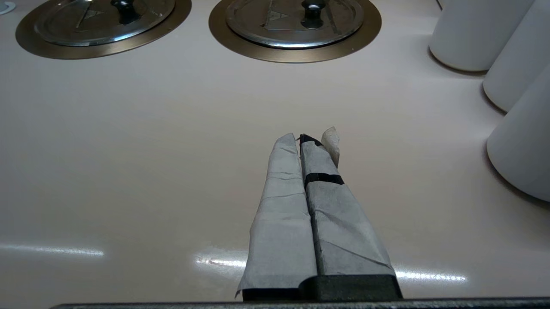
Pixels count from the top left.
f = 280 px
Q: distance camera the spot at pixel (454, 53)
A: about 0.394 m
Q: How far off is the spot at pixel (399, 16) from whoever took this picture?
A: about 0.500 m
Q: From where this photo was taken, how far away is the spot at pixel (438, 95)?
A: about 0.375 m
Q: Estimate how far from the lens the spot at pixel (150, 156) is.
A: about 0.324 m
